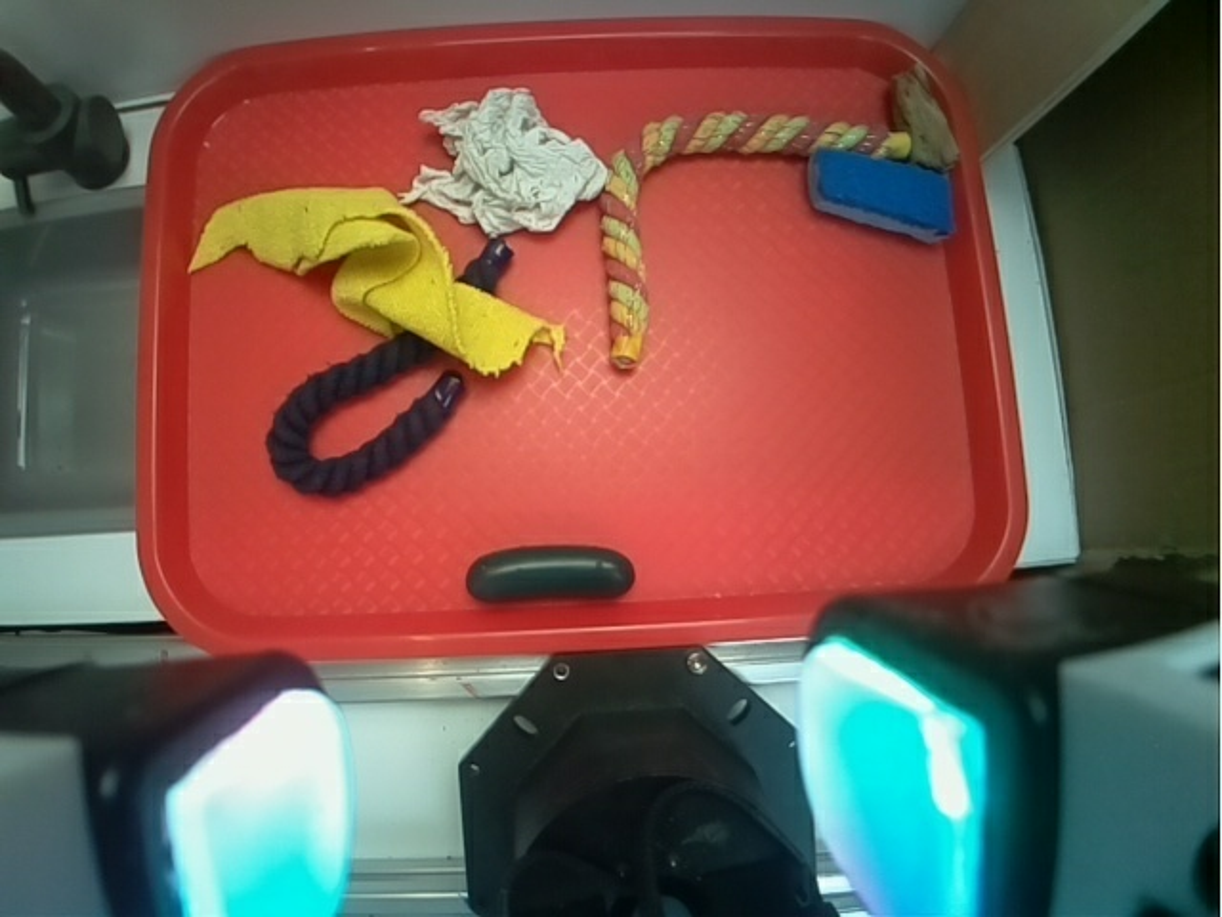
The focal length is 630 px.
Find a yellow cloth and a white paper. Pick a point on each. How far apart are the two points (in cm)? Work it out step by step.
Yellow cloth: at (392, 279), depth ~ 27.6 cm
White paper: at (510, 161), depth ~ 30.1 cm
Gap across the image ~ 8.2 cm
Depth gap = 30.1 - 27.6 = 2.5 cm
Straight-line distance = sqrt(gap across the image**2 + depth gap**2) = sqrt(8.2**2 + 2.5**2) = 8.6 cm
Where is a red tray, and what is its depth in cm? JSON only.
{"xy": [820, 478], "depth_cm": 29.8}
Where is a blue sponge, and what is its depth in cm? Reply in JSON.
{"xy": [877, 193], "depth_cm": 29.7}
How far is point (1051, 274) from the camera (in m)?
0.313
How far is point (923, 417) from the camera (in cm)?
30.0
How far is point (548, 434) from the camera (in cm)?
29.8
